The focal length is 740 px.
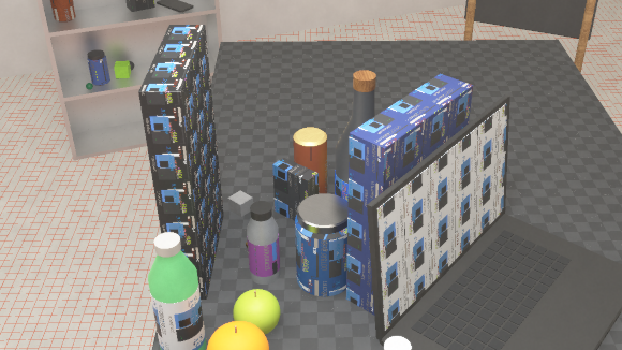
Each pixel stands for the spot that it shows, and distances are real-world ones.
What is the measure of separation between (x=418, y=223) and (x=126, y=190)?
2.07 metres

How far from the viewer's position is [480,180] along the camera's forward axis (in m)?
1.08

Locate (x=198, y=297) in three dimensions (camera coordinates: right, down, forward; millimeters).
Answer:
(-139, 152, 928)

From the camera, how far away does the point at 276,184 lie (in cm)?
117.9

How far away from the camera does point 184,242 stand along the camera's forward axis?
992mm

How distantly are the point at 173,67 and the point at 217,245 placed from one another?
1.094ft

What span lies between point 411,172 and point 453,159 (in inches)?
3.89

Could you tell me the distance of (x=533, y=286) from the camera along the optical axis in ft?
3.43

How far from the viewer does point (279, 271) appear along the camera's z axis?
42.63 inches

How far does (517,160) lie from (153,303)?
726 millimetres

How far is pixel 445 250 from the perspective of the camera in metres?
1.05

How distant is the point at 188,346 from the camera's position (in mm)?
945

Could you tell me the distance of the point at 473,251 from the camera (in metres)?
1.11

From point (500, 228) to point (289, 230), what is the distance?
1.094 ft

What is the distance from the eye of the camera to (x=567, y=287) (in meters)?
1.04

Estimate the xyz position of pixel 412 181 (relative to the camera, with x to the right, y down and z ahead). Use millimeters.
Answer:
(127, 9, 919)

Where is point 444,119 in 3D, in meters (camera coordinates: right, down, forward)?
(0.174, -0.072, 0.955)
